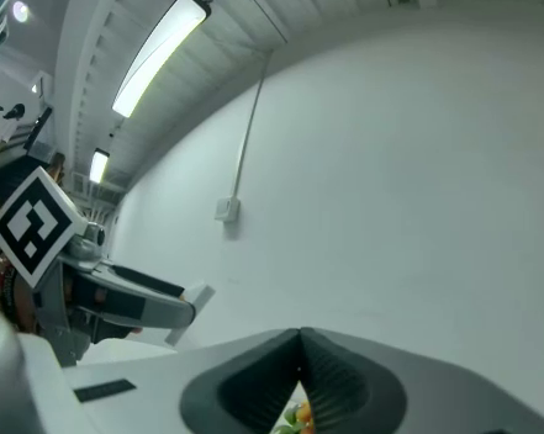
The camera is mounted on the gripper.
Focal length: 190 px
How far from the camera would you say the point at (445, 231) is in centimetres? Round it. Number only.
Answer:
28
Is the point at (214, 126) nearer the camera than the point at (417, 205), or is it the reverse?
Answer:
point at (417, 205)
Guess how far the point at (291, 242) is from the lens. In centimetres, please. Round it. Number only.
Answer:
52
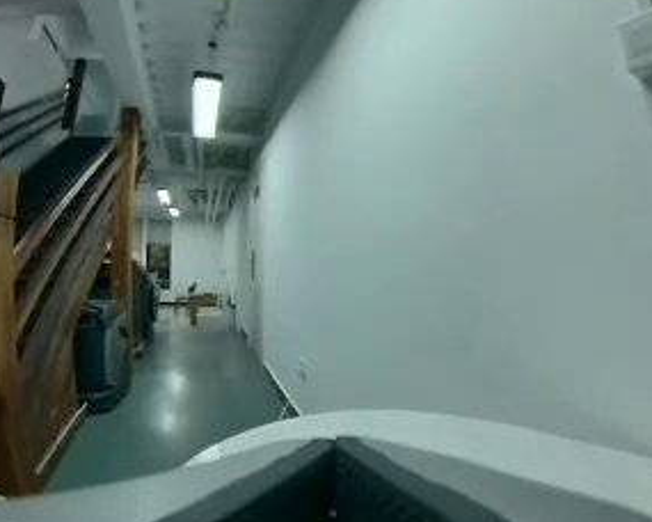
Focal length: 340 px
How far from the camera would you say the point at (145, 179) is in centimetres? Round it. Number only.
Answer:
408
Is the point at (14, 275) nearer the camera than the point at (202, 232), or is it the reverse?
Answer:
point at (14, 275)
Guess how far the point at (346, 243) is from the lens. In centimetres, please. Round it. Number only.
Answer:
139
